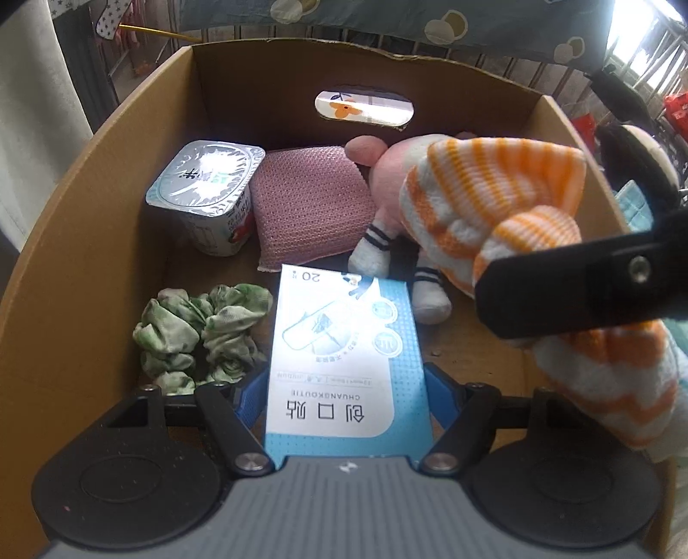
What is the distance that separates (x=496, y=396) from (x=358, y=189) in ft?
0.548

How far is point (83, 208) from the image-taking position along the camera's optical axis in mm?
110

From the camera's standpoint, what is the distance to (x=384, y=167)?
0.639 ft

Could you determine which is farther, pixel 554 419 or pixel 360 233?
pixel 360 233

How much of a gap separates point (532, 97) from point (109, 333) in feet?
1.094

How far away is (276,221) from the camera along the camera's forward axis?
201mm

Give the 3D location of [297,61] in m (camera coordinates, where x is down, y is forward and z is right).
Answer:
(-0.175, 0.193, -0.037)

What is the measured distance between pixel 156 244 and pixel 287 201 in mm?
94

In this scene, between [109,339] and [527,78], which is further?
[527,78]

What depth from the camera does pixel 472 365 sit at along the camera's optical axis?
0.202 metres

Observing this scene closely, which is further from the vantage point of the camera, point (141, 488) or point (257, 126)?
point (257, 126)

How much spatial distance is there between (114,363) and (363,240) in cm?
17.0

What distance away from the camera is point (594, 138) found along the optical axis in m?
0.864

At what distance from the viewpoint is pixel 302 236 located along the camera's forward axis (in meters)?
0.201

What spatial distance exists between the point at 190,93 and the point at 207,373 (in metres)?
0.200

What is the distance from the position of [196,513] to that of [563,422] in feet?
0.313

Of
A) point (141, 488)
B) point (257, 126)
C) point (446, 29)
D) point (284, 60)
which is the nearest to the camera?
point (141, 488)

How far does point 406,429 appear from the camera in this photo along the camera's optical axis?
113 mm

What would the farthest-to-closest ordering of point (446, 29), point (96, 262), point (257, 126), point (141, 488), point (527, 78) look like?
point (527, 78)
point (446, 29)
point (257, 126)
point (96, 262)
point (141, 488)

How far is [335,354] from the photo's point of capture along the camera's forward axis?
0.127 metres

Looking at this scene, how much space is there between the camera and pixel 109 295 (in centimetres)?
13.8

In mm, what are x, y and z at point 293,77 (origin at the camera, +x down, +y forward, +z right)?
(-168, 205, -42)

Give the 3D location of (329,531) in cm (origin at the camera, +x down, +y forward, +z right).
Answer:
(3.9, 4.3, -0.3)
